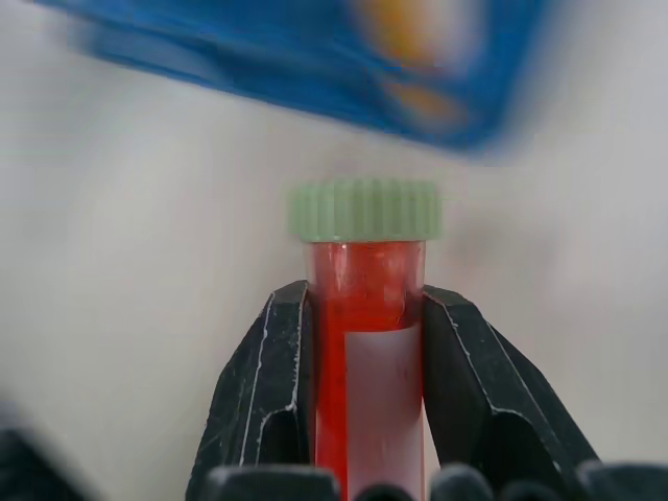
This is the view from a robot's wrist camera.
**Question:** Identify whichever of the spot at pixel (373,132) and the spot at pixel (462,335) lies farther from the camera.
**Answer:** the spot at pixel (373,132)

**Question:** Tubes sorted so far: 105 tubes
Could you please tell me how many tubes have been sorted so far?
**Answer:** 105 tubes

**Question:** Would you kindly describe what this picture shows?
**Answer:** A dark gripper holds a small red tube with a green cap over a pale surface, with a blurry blue object nearby.

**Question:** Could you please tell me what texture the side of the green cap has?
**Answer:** Vertical ridges

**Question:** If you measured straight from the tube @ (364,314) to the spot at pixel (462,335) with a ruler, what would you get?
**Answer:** about 2.0 cm

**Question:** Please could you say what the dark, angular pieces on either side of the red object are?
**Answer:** They are the fingers of a gripper.

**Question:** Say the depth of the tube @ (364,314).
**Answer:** about 8.3 cm

